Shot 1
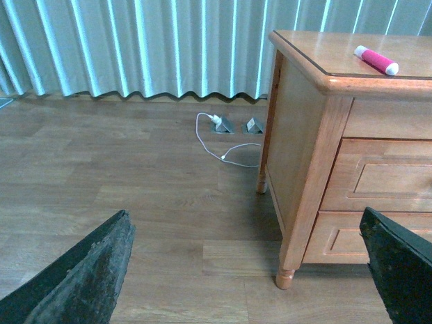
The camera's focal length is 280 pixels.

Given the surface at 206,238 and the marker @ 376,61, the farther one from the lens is the surface at 206,238.
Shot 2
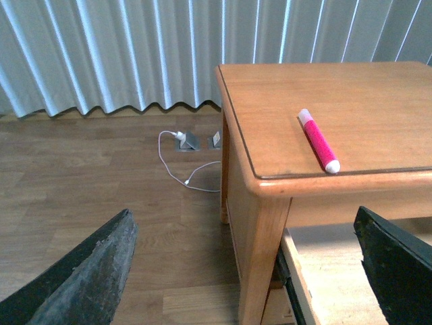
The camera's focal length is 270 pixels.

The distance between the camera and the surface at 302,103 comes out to 18 inches.
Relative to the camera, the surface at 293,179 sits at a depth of 11 inches.
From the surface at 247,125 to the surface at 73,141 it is 47 inches.
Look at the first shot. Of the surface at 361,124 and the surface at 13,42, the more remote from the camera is the surface at 13,42.
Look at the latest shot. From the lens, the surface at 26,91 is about 55 inches away.
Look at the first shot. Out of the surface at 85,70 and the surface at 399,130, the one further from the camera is the surface at 85,70.
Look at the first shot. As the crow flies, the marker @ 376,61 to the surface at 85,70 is 60 inches.
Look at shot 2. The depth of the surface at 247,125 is 15 inches.
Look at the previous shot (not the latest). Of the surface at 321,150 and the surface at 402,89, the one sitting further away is the surface at 321,150.
